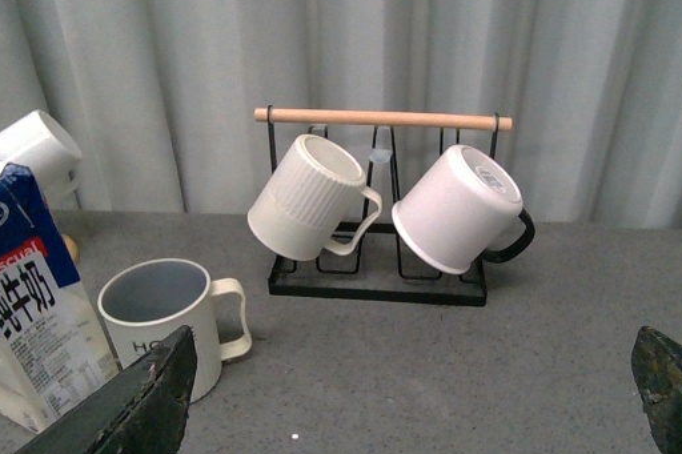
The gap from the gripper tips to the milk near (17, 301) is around 12 inches.
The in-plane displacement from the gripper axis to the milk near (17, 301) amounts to 9 inches to the left and 5 inches down.
